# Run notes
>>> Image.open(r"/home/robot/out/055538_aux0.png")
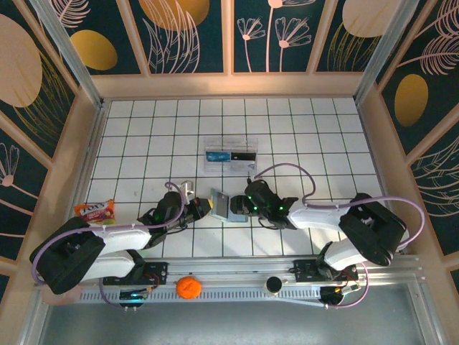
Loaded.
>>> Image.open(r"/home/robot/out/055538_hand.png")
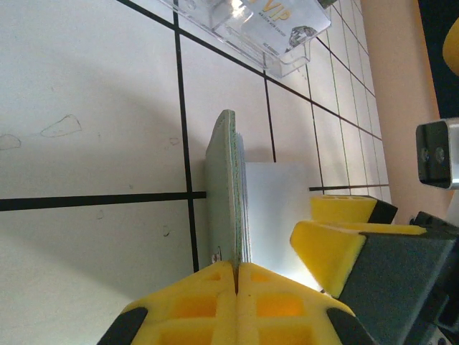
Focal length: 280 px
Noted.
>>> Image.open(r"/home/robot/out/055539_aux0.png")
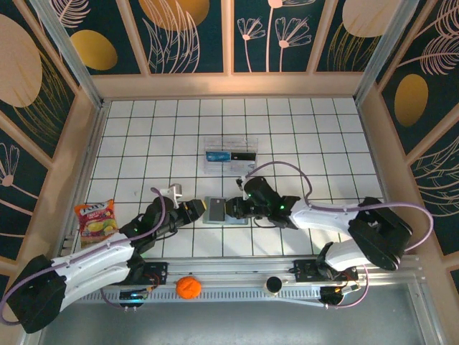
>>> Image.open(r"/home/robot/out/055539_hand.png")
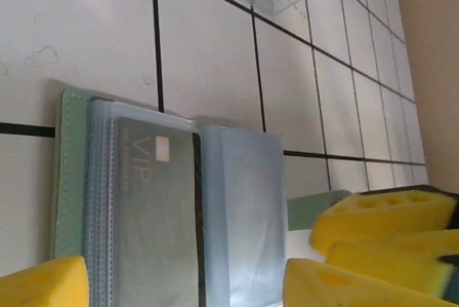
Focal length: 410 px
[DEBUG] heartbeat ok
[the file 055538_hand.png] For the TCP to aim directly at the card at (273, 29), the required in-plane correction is 3.3 centimeters to the right and 7.5 centimeters up.
